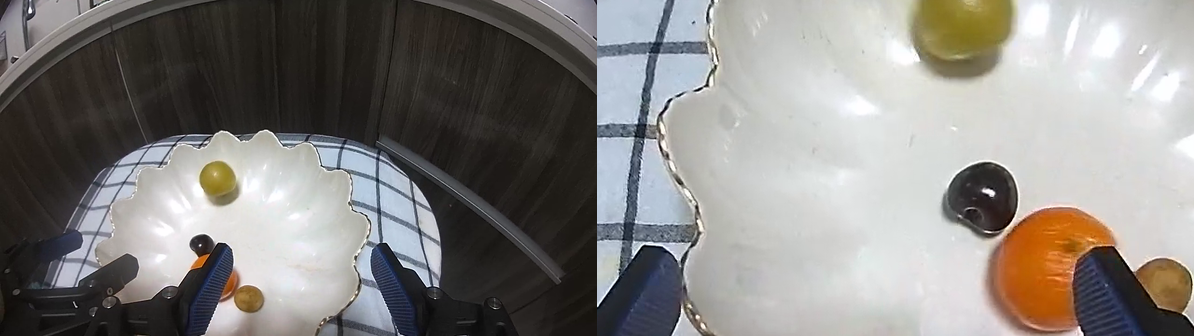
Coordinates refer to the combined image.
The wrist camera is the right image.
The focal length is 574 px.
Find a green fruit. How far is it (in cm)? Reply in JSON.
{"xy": [964, 11], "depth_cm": 24.4}
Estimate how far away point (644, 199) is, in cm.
23.4
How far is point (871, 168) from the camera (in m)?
0.246
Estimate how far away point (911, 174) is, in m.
0.246
